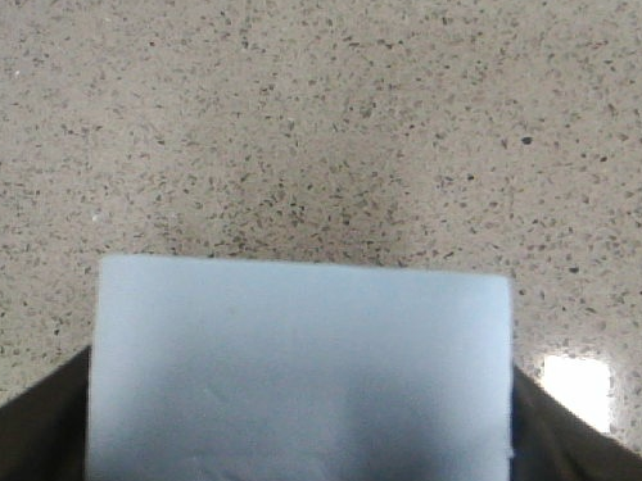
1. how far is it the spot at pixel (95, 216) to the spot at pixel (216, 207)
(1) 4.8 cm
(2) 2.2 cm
1
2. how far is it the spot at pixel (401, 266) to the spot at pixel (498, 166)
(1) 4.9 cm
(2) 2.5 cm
1
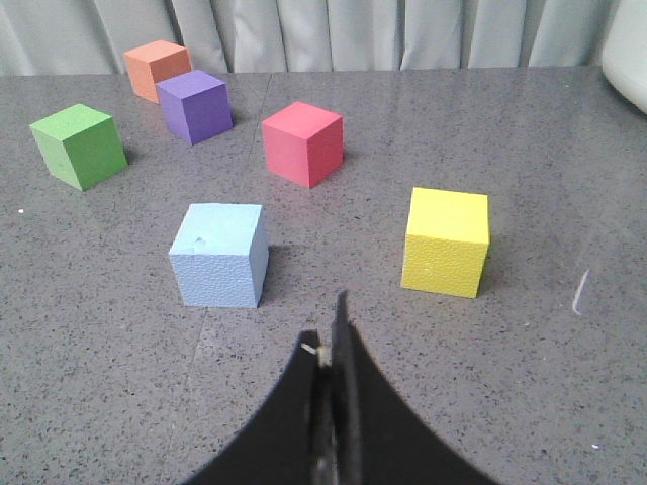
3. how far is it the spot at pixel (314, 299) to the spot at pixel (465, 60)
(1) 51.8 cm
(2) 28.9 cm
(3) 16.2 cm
1
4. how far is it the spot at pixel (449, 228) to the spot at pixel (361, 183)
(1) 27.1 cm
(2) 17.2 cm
2
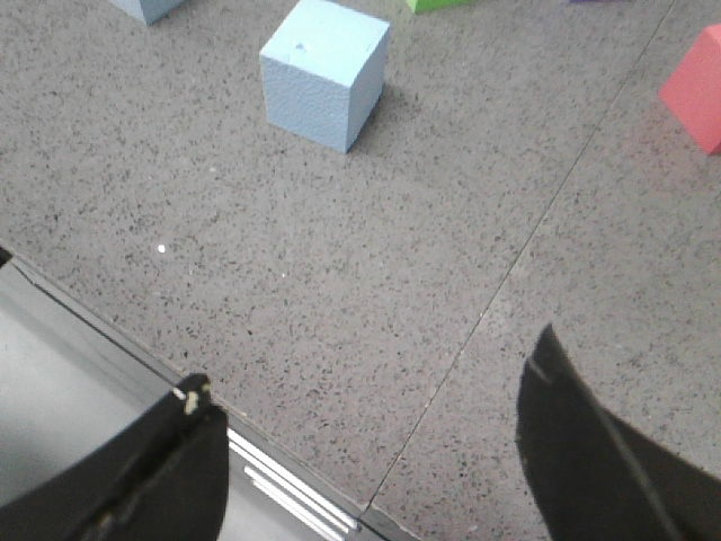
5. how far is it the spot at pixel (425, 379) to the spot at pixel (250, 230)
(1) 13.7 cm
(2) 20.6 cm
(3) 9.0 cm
1
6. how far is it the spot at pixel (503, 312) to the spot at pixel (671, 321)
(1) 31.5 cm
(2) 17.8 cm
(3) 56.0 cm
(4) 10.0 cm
4
